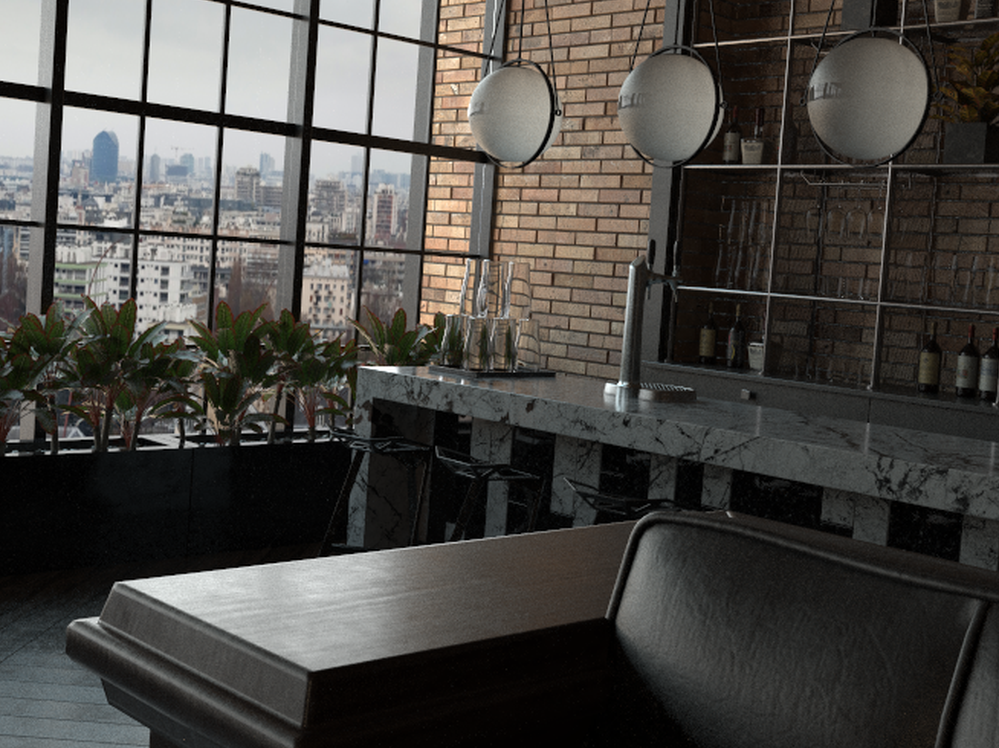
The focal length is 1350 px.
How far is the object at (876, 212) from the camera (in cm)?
592.2
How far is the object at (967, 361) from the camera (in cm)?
555.5
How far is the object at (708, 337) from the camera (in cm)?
650.1
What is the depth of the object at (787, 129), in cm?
618.5
